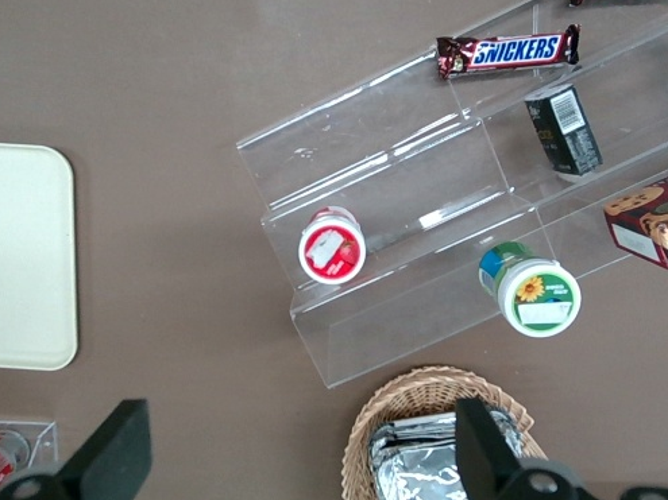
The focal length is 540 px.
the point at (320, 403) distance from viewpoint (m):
0.63
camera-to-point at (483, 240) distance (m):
0.53
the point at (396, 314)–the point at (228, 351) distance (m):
0.20
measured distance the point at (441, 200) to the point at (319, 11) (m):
0.23
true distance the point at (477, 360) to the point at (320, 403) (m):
0.19
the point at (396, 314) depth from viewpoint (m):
0.57
